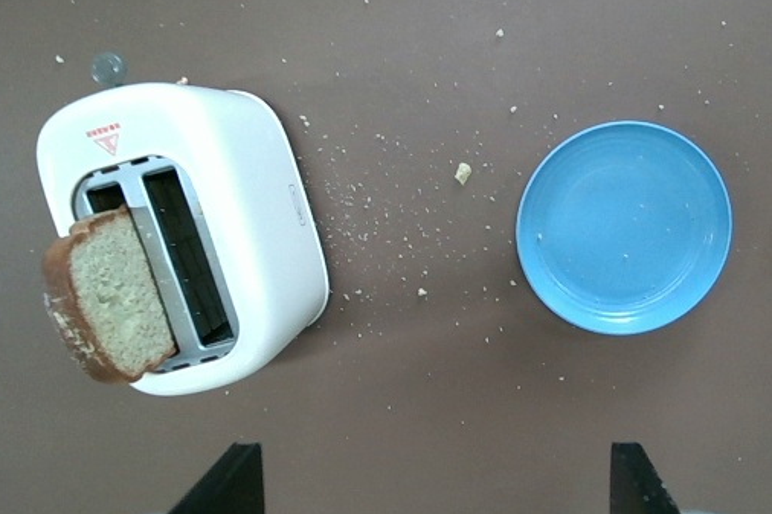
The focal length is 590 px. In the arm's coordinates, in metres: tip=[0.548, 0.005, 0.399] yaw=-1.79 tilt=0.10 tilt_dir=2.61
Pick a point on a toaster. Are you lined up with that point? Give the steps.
Toaster: pixel (199, 160)
Where the gripper would land: (478, 221)
Gap right in the picture: about -0.184 m
Gap up in the picture: about 0.071 m
Picture right, in the arm's axes = (cos(yaw), sin(yaw)) = (cos(-1.79), sin(-1.79)) = (-0.217, -0.976)
Picture up, in the arm's axes = (-sin(yaw), cos(yaw)) = (0.976, -0.217)
Move = gap right * picture right + gap up * picture up = -0.184 * (-0.217, -0.976) + 0.071 * (0.976, -0.217) = (0.109, 0.164) m
Target = tip + move = (0.548, 0.005) + (0.109, 0.164) = (0.657, 0.169) m
Distance to move = sqrt(0.109^2 + 0.164^2) = 0.197 m
Lined up (within 0.02 m)? 0.197 >= 0.02, so no
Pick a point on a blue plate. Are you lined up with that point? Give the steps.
Blue plate: pixel (626, 214)
Where the gripper would land: (478, 221)
Gap right in the picture: about 0.139 m
Gap up in the picture: about 0.004 m
Picture right, in the arm's axes = (cos(yaw), sin(yaw)) = (cos(-1.79), sin(-1.79)) = (-0.217, -0.976)
Picture up, in the arm's axes = (-sin(yaw), cos(yaw)) = (0.976, -0.217)
Move = gap right * picture right + gap up * picture up = 0.139 * (-0.217, -0.976) + 0.004 * (0.976, -0.217) = (-0.026, -0.137) m
Target = tip + move = (0.548, 0.005) + (-0.026, -0.137) = (0.522, -0.132) m
Distance to move = sqrt((-0.026)^2 + (-0.137)^2) = 0.139 m
Lined up (within 0.02 m)? 0.139 >= 0.02, so no
